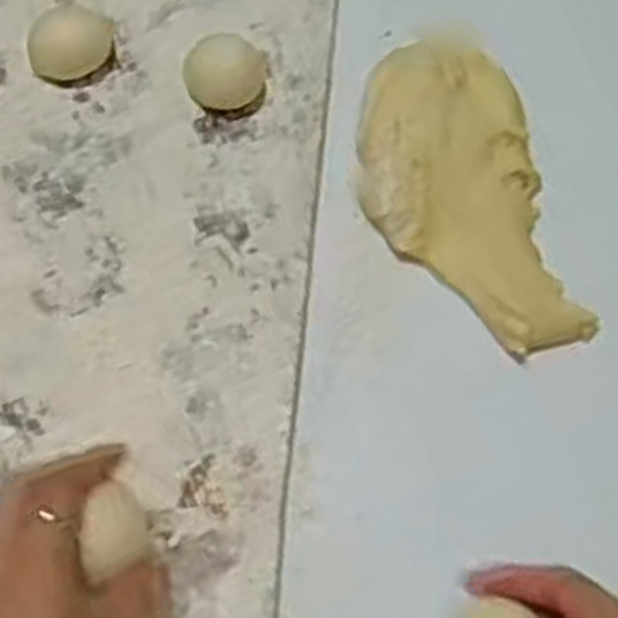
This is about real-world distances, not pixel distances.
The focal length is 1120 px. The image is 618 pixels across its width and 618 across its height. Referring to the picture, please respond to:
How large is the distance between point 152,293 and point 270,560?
0.500 ft

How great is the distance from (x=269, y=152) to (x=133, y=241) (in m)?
0.100

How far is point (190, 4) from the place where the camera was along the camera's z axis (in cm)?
69.4

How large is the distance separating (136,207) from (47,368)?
106 millimetres

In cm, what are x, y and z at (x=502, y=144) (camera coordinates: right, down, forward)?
(11.1, -9.5, 65.1)

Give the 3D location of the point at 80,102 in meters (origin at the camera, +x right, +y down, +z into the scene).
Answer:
(-0.138, -0.124, 0.659)

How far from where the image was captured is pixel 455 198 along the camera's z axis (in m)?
0.645

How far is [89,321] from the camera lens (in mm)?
608

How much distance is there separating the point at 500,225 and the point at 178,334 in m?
0.194

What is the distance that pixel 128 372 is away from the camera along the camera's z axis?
600mm

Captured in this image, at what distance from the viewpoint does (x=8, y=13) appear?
67.2 centimetres

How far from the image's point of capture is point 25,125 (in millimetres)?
647

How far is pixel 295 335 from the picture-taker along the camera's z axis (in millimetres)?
628

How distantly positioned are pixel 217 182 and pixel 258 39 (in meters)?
0.106

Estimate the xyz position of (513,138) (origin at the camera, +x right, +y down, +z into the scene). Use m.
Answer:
(0.119, -0.100, 0.655)

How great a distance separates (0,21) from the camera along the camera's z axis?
2.198 feet

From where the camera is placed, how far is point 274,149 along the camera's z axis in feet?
2.183
